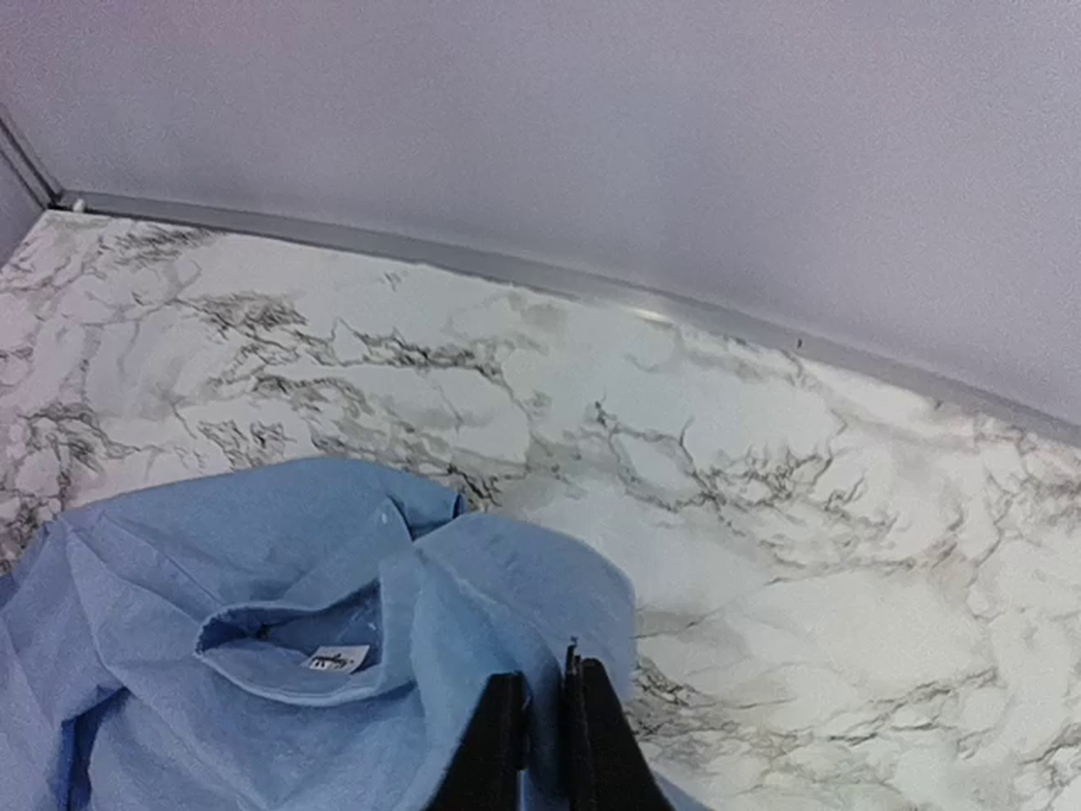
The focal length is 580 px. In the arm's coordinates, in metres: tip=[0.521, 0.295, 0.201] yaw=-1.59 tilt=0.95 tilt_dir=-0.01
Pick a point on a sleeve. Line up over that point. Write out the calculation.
Sleeve: at (54, 676)
Going straight down, the gripper lands at: (533, 696)
Offset right in the picture ≈ -0.263 m
Offset up in the picture ≈ -0.023 m (measured in the arm's xy plane; from this camera angle, the point appears above the landing spot)
Picture right, in the arm's axes = (cos(yaw), sin(yaw)) = (cos(-1.59), sin(-1.59)) = (-0.019, -1.000)
Picture up, in the arm's axes = (-sin(yaw), cos(yaw)) = (1.000, -0.019)
Move = offset right × picture right + offset up × picture up = -0.263 × (-0.019, -1.000) + (-0.023) × (1.000, -0.019) = (-0.018, 0.263) m
Target = tip + move = (0.521, 0.295) + (-0.018, 0.263) = (0.503, 0.558) m
Distance to move = √((-0.018)² + 0.263²) = 0.264 m
Lined up already (within 0.02 m)? 0.264 ≥ 0.02, so no
